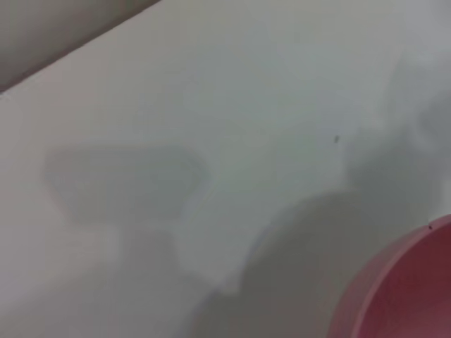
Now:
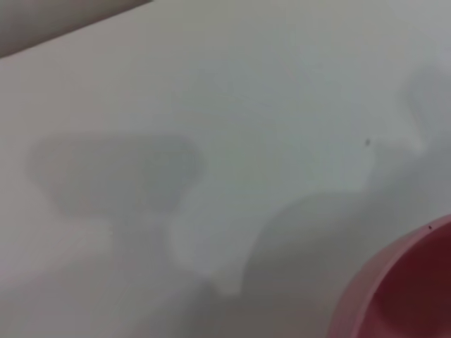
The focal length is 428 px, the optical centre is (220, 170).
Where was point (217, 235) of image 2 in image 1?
[200, 251]
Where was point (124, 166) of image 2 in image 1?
[101, 197]
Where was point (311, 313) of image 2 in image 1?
[300, 313]
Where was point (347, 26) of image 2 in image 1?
[303, 22]
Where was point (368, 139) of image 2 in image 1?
[337, 133]
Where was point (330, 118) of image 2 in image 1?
[298, 117]
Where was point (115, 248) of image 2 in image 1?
[102, 279]
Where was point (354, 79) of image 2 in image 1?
[317, 74]
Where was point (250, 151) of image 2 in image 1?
[223, 162]
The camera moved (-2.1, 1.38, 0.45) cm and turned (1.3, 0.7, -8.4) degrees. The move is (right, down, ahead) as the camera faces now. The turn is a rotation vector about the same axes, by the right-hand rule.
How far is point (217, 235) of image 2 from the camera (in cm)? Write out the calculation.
Same point in image 1: (200, 251)
Lens distortion: small
With the camera's turn undone = (200, 251) rotated by (-1.3, -0.7, 8.4) degrees = (182, 257)
Shift in x = 182 - 217 = -35 px
Pixels from centre = 182 - 220 = -38 px
Depth = (focal length * move right - pixels from centre * move ahead) / shift = (428 * (-2.1) - (-38) * 0.45) / (-35) = (-898.8 - (-17.1)) / (-35) = -881.7 / (-35) = 25.2 cm
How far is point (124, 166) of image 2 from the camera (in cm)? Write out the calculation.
Same point in image 1: (101, 197)
Lens distortion: small
With the camera's turn undone = (101, 197) rotated by (-1.3, -0.7, 8.4) degrees = (92, 189)
Shift in x = 92 - 124 = -32 px
Pixels from centre = 92 - 220 = -128 px
Depth = (focal length * move right - pixels from centre * move ahead) / shift = (428 * (-2.1) - (-128) * 0.45) / (-32) = (-898.8 - (-57.6)) / (-32) = -841.2 / (-32) = 26.3 cm
